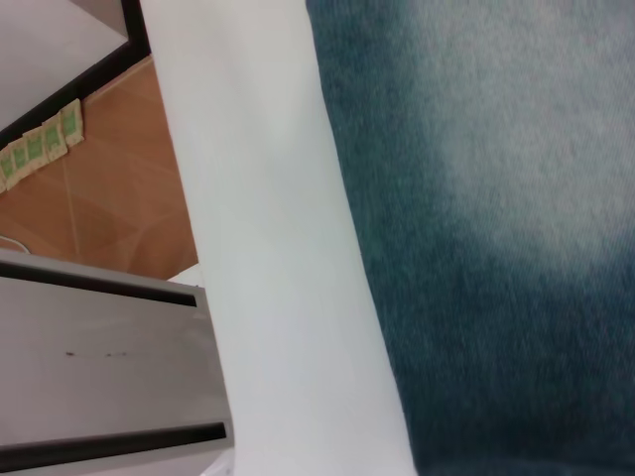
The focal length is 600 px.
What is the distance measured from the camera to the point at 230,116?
0.284 metres

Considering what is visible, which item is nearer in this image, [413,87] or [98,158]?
[413,87]

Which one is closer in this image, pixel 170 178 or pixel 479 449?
pixel 479 449

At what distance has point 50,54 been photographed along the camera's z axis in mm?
1357

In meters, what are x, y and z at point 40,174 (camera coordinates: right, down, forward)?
(-0.702, -0.162, 1.501)

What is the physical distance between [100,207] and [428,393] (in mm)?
1299

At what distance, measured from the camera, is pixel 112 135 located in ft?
4.639

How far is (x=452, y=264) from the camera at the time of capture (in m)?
0.222

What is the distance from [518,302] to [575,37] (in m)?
0.098

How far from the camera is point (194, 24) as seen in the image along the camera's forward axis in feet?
1.007

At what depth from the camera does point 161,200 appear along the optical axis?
1308mm

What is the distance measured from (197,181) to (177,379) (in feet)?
1.190

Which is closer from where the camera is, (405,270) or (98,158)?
(405,270)

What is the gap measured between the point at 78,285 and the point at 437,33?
42.2cm

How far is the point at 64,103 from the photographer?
149.5 cm

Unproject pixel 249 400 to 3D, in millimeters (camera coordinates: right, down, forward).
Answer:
(-31, 66, 249)

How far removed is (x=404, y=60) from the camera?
24.7 centimetres

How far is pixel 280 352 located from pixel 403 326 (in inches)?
2.15

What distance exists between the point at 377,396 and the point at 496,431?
4.4cm

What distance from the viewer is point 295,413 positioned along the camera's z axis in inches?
9.38

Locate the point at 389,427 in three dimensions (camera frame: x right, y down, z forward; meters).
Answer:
(0.024, 0.069, 0.220)
